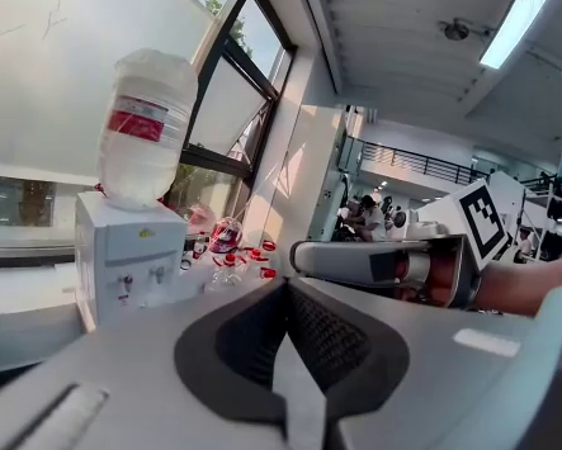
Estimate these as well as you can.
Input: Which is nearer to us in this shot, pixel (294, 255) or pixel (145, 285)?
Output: Pixel (294, 255) is closer to the camera.
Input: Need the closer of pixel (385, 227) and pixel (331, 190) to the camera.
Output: Pixel (331, 190) is the nearer one.
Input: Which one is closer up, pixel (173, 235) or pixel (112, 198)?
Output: Looks like pixel (112, 198).
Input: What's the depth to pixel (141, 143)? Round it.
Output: Around 40cm.
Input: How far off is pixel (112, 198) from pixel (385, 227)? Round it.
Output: Estimated: 324cm.
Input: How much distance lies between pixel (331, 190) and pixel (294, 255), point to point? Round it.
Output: Looks like 190cm.
